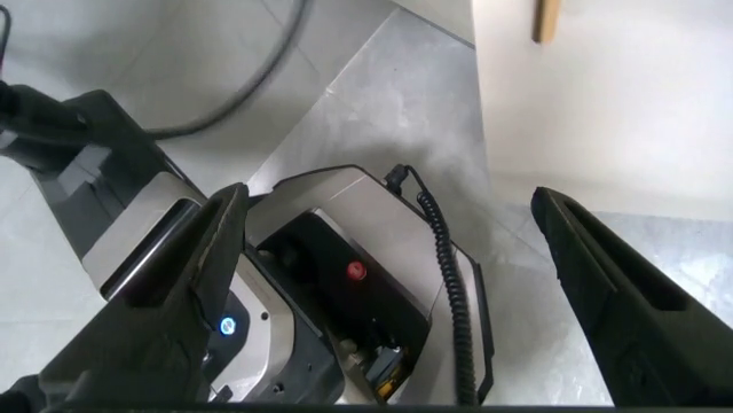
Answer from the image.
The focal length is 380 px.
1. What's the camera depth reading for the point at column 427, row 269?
24.4 in or so.
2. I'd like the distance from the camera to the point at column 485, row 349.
Somewhere near 23.0 in.
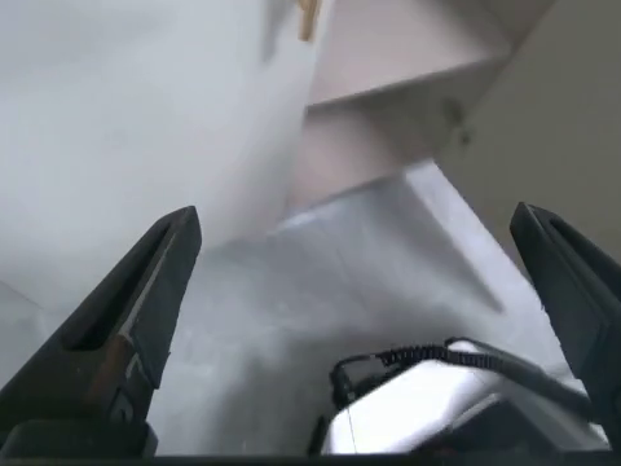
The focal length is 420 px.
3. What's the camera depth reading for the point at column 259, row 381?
29.7 in or so.
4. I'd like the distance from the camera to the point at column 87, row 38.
Somewhere near 9.5 in.
